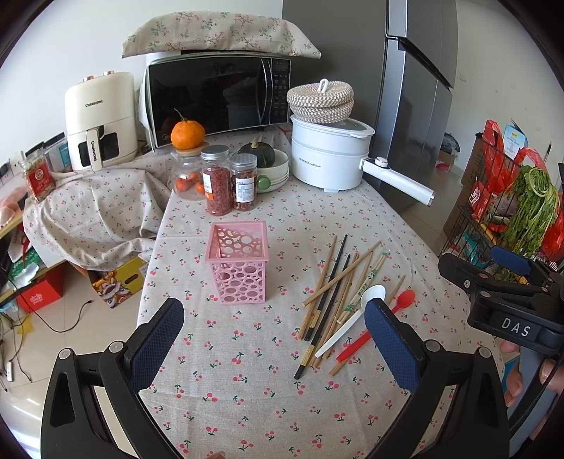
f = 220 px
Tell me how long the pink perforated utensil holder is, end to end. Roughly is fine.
0.12 m.
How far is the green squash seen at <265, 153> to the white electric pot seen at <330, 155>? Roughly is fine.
0.16 m.
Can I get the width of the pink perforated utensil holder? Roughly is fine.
0.07 m.
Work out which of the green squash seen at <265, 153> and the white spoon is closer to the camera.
The white spoon.
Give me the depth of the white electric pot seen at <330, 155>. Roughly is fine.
0.50 m.
